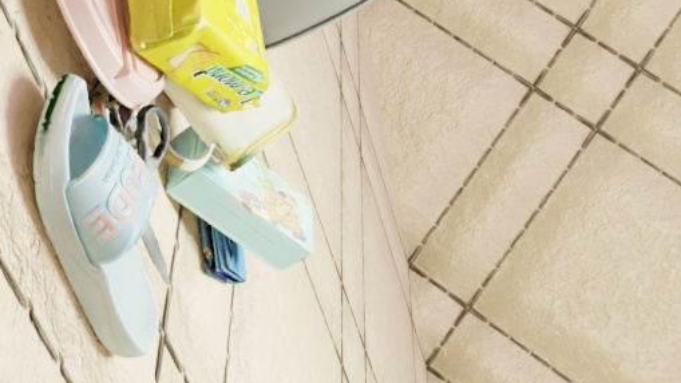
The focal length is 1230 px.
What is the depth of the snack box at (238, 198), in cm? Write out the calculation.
Edges: (171, 151), (312, 248)
Real size ~ 17.7 cm
Apparent size = sqrt((312 - 171)**2 + (248 - 151)**2) = 171 px
Distance = focal length * real size / apparent size = 1230 * 17.7 / 171 = 127.3 cm
